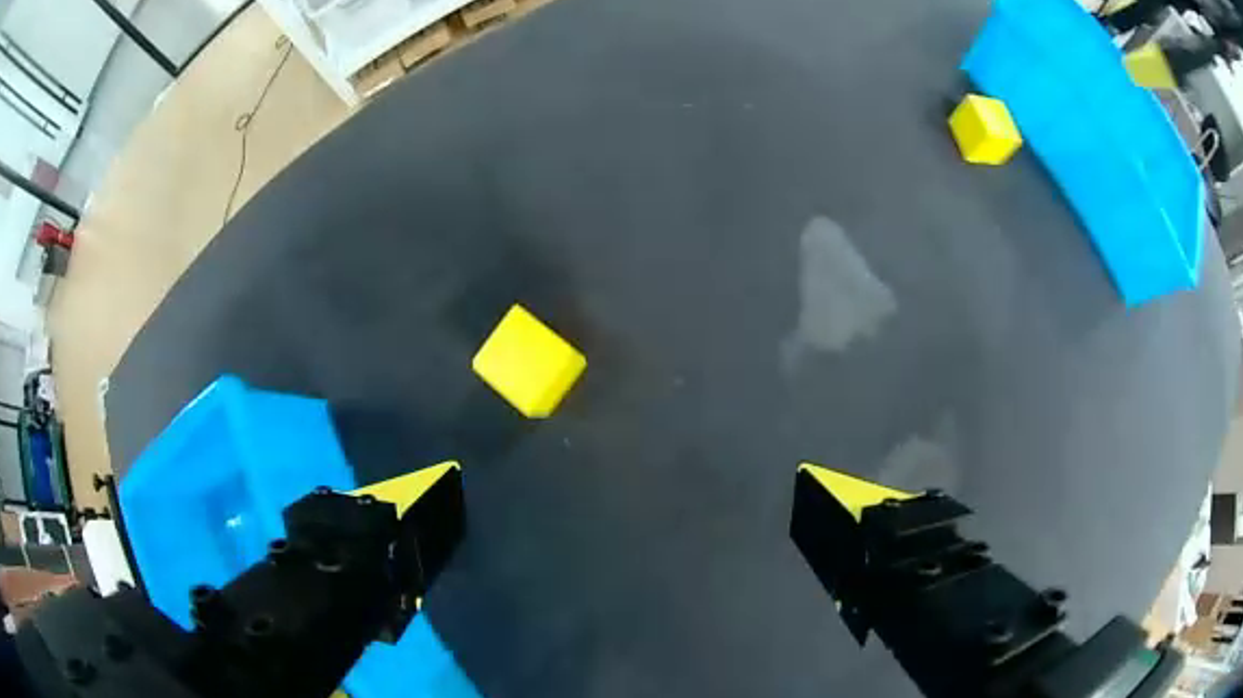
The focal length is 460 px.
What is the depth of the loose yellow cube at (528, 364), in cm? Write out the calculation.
Physical size ≈ 3.1 cm
Endpoints: (503, 397), (553, 332)
Size in pixels = √((553 − 503)² + (397 − 332)²) = 82 px
Depth = focal length × physical size / size in pixels = 460 × 3.1 / 82 = 17.4 cm
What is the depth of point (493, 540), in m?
0.178
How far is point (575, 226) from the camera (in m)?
0.213
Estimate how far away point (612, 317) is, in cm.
20.1
